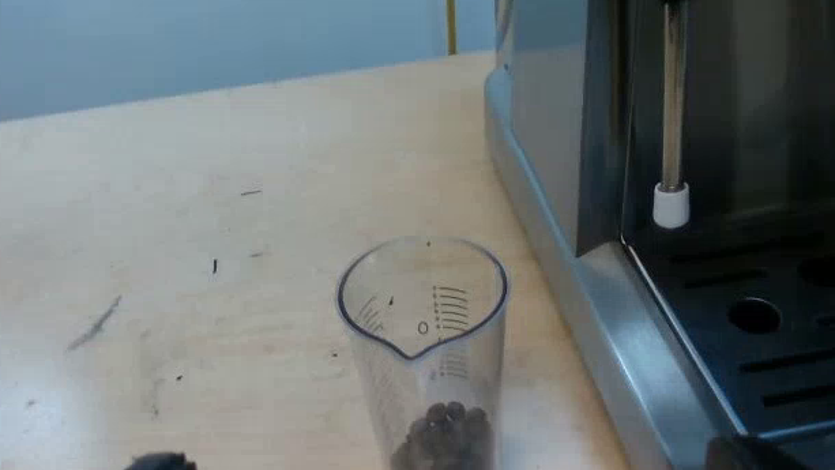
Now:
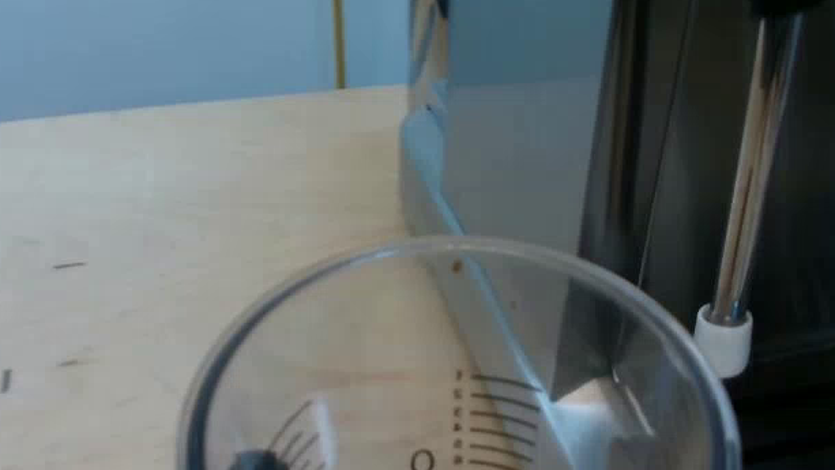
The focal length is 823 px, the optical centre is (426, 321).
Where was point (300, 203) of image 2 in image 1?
[412, 145]
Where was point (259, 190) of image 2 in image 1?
[381, 136]
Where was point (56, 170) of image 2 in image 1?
[235, 127]
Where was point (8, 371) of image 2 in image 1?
[216, 260]
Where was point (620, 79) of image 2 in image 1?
[596, 40]
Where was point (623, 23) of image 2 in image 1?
[595, 6]
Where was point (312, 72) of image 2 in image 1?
[428, 42]
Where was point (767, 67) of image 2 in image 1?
[671, 29]
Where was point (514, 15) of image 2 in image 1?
[546, 0]
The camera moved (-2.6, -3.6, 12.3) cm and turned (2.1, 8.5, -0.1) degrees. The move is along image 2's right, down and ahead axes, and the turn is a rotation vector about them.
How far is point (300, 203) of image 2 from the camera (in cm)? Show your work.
Same point in image 1: (412, 145)
Lens distortion: small
Without the rotation = (412, 145) rotated by (-2.1, -8.5, 0.1) degrees = (289, 174)
Disparity in y = 174 − 203 = -29 px
Pixels from centre = 174 − 321 = -147 px
Depth = (focal length × move down − pixels from centre × move ahead) ÷ disparity = (823 × (-3.6) − (-147) × 12.3) ÷ (-29) = (-2962.8 − (-1808.1)) ÷ (-29) = -1154.7 ÷ (-29) = 39.8 cm
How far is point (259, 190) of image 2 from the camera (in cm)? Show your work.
Same point in image 1: (381, 136)
Lens distortion: small
Without the rotation = (381, 136) rotated by (-2.1, -8.5, 0.1) degrees = (258, 164)
Disparity in y = 164 − 190 = -26 px
Pixels from centre = 164 − 321 = -157 px
Depth = (focal length × move down − pixels from centre × move ahead) ÷ disparity = (823 × (-3.6) − (-157) × 12.3) ÷ (-26) = (-2962.8 − (-1931.1)) ÷ (-26) = -1031.7 ÷ (-26) = 39.7 cm
